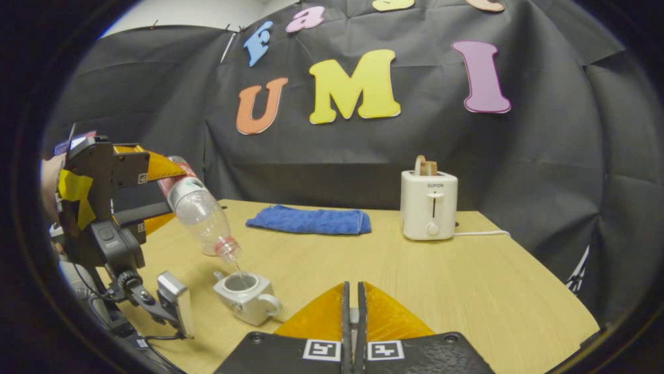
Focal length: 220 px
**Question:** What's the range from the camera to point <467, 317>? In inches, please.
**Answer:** 6.7 inches

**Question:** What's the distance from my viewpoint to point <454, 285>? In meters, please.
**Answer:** 0.249 meters

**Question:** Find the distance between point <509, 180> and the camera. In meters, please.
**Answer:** 0.472 meters

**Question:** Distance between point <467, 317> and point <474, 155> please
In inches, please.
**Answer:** 20.6 inches

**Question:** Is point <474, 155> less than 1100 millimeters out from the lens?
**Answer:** yes

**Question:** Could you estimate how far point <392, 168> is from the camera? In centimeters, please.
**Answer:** 66.0 centimeters

